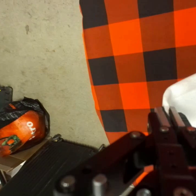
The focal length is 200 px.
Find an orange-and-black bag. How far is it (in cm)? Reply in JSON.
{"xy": [21, 128], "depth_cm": 124.0}
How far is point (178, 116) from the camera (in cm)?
15.0
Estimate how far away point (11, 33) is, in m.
1.24
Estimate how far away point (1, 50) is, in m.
1.33
